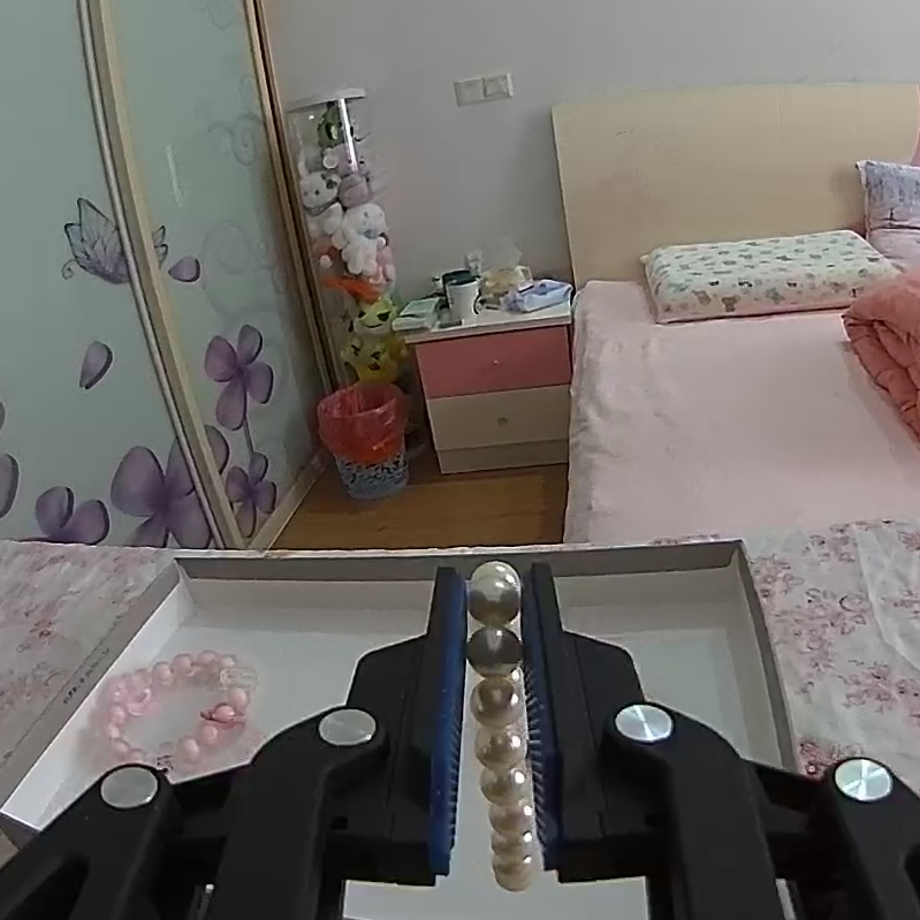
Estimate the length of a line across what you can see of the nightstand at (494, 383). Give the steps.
Real size ~ 46.9 cm
Endpoints: (486, 310), (504, 466)
Size in pixels = sqrt((504 - 486)**2 + (466 - 310)**2) = 157 px
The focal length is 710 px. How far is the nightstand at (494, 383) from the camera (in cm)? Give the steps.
Distance = focal length * real size / size in pixels = 710 * 46.9 / 157 = 212.1 cm
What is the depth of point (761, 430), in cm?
115.9
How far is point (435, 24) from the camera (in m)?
1.993
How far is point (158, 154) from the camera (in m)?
1.528
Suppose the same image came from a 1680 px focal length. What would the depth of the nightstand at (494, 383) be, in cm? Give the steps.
Distance = focal length * real size / size in pixels = 1680 * 46.9 / 157 = 501.9 cm
